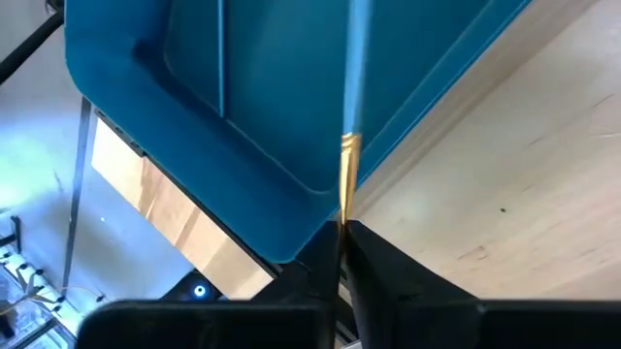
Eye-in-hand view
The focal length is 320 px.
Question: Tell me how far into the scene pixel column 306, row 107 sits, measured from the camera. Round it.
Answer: I'd say 0.21 m.

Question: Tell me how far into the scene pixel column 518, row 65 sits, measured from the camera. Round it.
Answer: I'd say 0.15 m.

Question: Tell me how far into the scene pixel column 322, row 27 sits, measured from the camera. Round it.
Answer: I'd say 0.18 m.

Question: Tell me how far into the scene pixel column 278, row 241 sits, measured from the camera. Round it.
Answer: I'd say 0.19 m.

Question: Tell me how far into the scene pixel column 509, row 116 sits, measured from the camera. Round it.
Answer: I'd say 0.16 m.

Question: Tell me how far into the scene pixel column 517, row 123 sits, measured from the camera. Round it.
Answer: I'd say 0.16 m.

